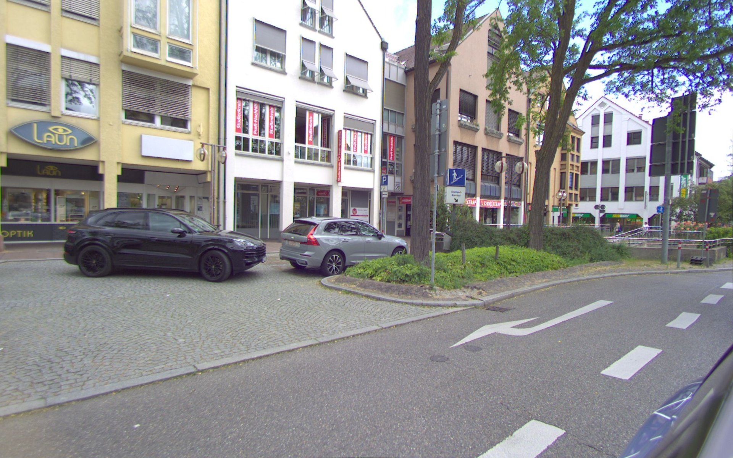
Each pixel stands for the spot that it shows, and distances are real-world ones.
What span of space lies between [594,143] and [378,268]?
1997 inches

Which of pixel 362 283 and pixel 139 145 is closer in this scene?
pixel 362 283

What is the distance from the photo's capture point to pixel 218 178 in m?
16.8

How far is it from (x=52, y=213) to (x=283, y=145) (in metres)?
9.94

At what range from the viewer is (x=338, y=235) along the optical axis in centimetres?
1111

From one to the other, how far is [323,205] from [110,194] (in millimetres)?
12158

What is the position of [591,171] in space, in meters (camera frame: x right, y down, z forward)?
(29.75, -6.62, 49.04)

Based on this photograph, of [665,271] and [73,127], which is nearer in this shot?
[665,271]

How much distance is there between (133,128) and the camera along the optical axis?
14896mm

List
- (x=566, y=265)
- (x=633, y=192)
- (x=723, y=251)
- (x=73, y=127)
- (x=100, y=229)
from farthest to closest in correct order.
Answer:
(x=633, y=192) → (x=723, y=251) → (x=73, y=127) → (x=566, y=265) → (x=100, y=229)

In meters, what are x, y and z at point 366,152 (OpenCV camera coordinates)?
(0.31, -4.18, 22.93)

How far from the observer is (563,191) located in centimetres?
3016

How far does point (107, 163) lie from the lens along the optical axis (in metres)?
14.3

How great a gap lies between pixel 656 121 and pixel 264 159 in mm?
17070

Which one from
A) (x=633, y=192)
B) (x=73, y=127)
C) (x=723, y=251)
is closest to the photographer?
(x=73, y=127)

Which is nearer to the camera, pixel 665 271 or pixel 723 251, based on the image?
pixel 665 271

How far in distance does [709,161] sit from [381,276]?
67933 mm

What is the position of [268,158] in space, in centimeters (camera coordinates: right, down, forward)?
(-456, -312, 1864)

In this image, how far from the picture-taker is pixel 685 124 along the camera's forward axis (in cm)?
1309

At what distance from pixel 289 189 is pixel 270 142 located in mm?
2623

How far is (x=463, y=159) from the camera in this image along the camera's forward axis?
2514 centimetres

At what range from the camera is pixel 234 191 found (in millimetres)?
20211

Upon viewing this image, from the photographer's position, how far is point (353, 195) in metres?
25.4
